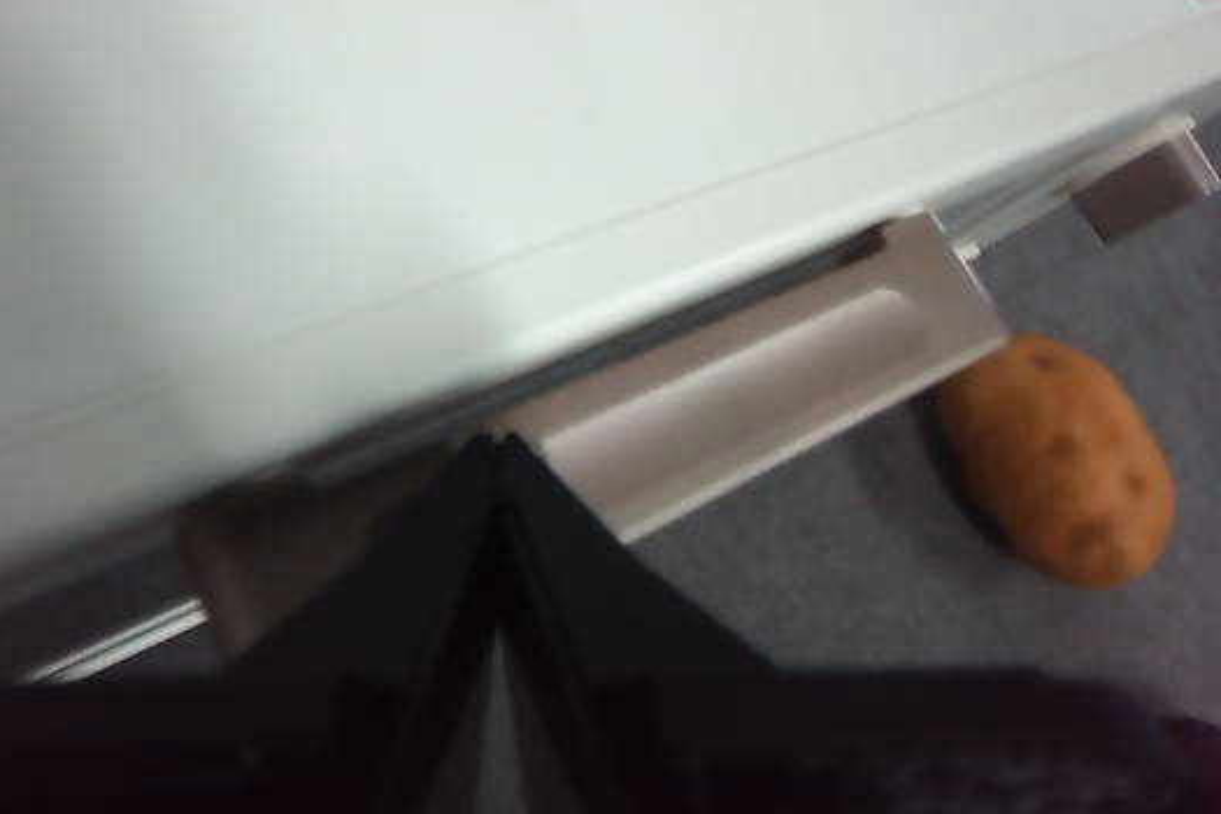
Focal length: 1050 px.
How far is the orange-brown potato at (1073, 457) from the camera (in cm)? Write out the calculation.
Actual span ~ 6.2 cm
Edge pixels: (989, 513), (1141, 414)
Span in pixels = sqrt((1141 - 989)**2 + (513 - 414)**2) = 181 px
Depth = focal length * actual span / span in pixels = 1050 * 6.2 / 181 = 36.0 cm
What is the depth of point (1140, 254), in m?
0.494
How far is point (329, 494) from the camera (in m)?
0.131
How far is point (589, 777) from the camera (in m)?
0.074
